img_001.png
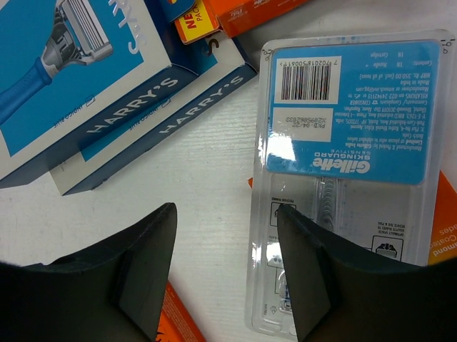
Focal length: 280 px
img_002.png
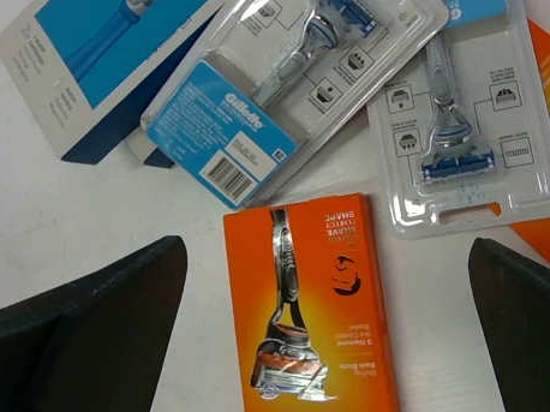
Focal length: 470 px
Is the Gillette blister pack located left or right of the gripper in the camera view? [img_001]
right
